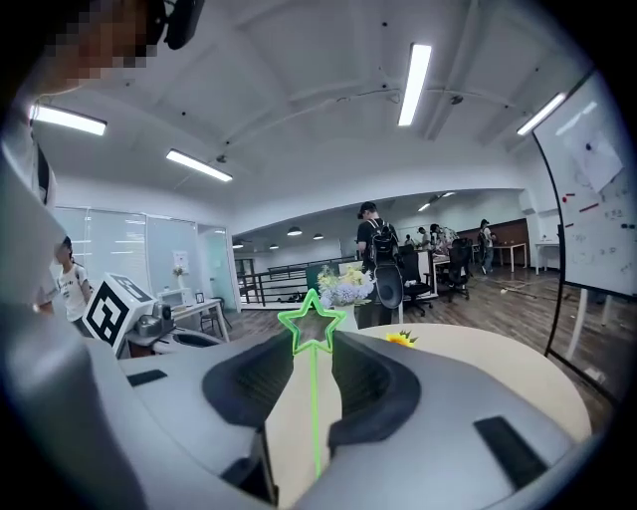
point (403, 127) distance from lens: 2.19 meters
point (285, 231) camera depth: 4.59 meters
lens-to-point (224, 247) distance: 3.53 meters
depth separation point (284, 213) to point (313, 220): 1.17 meters
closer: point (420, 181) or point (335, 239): Point (420, 181)
